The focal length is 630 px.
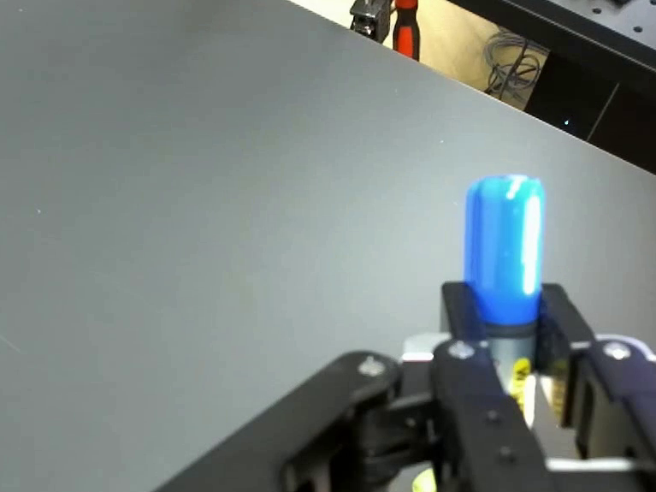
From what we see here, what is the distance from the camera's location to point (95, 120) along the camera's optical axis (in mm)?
440

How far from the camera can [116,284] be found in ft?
1.267

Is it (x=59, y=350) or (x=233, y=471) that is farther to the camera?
(x=59, y=350)

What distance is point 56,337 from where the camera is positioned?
0.374m

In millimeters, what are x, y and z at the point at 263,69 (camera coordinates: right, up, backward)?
(-44, 124, -452)

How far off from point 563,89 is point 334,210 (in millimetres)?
266

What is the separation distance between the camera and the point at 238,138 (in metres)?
0.427

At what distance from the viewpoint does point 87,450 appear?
34.6 cm

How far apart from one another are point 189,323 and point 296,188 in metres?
0.107

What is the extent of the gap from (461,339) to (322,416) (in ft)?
0.132

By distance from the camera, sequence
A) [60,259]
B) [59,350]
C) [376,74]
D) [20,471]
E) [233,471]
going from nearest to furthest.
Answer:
[233,471], [20,471], [59,350], [60,259], [376,74]

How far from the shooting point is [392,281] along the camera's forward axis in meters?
0.376

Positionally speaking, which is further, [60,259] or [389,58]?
[389,58]

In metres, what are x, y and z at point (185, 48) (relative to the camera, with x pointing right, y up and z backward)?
(-0.101, 0.141, -0.464)

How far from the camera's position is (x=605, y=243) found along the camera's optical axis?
37.7cm

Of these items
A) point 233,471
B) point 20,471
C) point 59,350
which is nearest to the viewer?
point 233,471

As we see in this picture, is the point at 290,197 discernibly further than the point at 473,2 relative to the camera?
No

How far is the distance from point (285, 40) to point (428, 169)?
0.148 metres

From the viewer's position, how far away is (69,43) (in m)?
0.471

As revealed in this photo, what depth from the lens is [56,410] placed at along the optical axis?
1.168 feet

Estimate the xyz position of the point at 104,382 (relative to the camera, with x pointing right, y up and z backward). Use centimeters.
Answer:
(-12.2, -7.6, -36.1)

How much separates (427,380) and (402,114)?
32.7 centimetres

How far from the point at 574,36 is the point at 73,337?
1.230 feet
